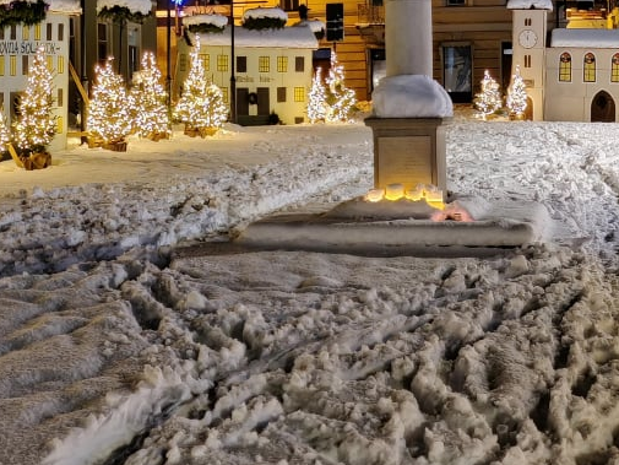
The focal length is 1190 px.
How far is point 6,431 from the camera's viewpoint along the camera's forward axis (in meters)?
6.27

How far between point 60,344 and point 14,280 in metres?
2.52

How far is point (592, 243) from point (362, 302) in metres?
4.11

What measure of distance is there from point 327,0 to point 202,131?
22.9 meters

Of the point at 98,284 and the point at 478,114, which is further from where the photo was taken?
the point at 478,114

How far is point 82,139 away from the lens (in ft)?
82.4

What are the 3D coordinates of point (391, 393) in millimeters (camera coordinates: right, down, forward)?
(473, 913, 7044)

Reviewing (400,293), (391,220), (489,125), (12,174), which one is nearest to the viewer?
(400,293)

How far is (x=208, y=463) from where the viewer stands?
19.7 ft

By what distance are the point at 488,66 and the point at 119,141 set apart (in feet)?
94.4

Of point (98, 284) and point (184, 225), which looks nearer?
point (98, 284)

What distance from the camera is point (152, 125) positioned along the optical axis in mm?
26291

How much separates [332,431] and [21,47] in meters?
20.7

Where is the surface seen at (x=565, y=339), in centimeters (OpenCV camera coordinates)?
(176, 72, 835)

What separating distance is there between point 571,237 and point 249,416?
7064 millimetres

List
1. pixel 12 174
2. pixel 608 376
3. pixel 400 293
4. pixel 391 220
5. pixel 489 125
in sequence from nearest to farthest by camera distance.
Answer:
pixel 608 376
pixel 400 293
pixel 391 220
pixel 12 174
pixel 489 125

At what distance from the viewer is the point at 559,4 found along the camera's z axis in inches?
1959

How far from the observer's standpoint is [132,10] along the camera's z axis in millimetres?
29101

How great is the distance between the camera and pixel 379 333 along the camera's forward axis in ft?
28.0

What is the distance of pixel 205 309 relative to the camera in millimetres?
9183

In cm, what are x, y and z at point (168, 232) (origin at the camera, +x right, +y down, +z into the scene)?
(-157, -2, 1334)

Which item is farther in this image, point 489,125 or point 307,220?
point 489,125

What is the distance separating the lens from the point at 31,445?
19.9 ft
